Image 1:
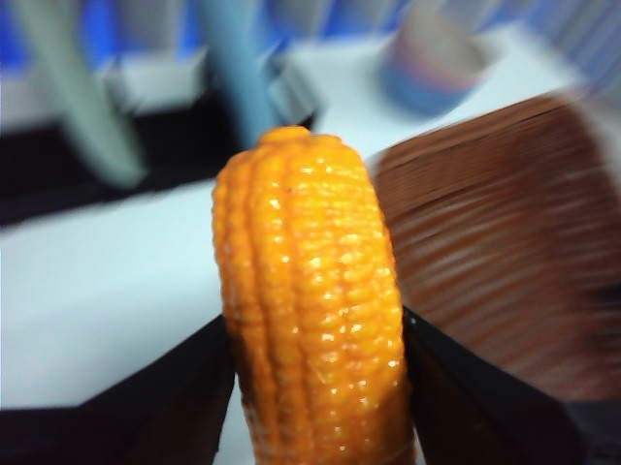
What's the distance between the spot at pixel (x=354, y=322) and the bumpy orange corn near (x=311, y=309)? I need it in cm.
1.0 centimeters

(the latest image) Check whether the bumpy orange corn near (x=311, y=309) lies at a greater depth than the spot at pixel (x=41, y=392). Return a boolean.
false

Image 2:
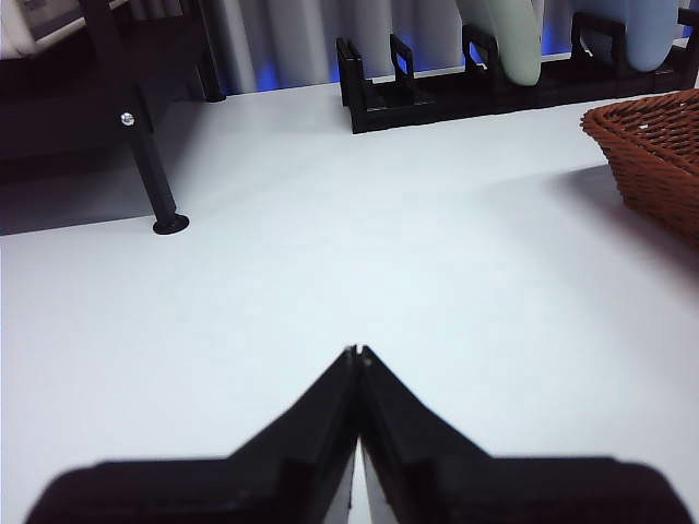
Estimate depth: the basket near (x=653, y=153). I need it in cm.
31.3 centimeters

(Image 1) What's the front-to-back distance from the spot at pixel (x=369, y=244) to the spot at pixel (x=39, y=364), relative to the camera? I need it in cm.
23.2 centimeters

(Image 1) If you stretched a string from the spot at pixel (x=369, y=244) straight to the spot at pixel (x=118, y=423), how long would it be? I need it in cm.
6.3 centimeters

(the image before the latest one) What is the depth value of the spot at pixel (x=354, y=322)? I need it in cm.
9.9 centimeters

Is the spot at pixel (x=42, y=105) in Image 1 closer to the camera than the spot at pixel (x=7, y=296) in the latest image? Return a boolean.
false

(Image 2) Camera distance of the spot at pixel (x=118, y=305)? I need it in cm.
33.2 centimeters

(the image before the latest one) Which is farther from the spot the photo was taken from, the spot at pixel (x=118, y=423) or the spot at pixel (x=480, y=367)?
the spot at pixel (x=480, y=367)

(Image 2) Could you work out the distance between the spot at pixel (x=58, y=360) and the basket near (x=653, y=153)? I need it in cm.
38.3 centimeters

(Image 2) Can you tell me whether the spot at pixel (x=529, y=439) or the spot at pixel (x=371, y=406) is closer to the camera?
the spot at pixel (x=371, y=406)

